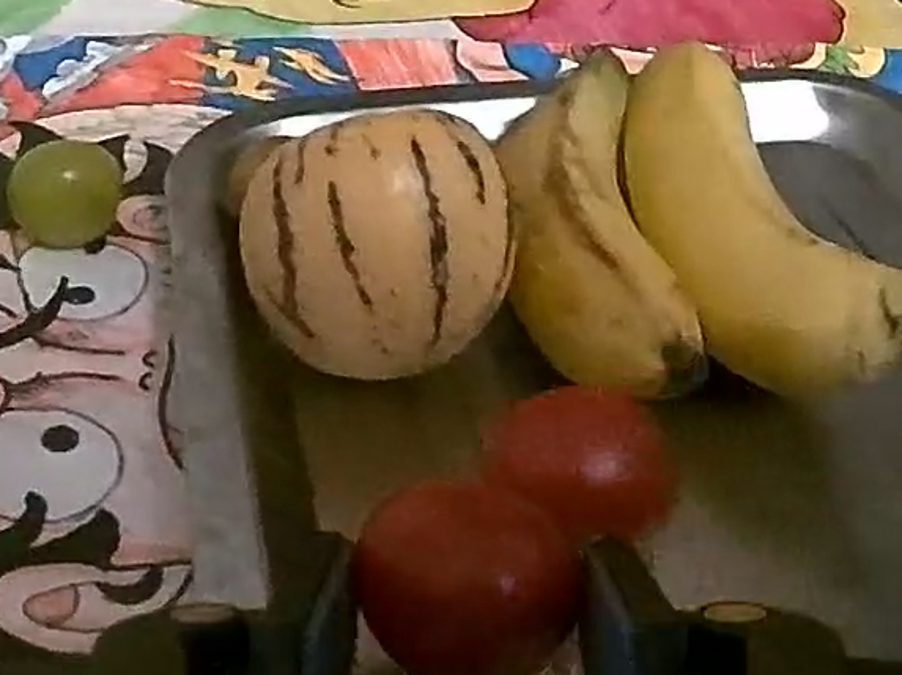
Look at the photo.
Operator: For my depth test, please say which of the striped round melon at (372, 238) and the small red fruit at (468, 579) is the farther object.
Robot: the striped round melon
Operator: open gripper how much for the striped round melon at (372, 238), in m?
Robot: 0.048m
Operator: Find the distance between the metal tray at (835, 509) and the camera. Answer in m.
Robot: 0.201m
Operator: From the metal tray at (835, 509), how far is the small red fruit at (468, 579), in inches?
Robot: 3.4in
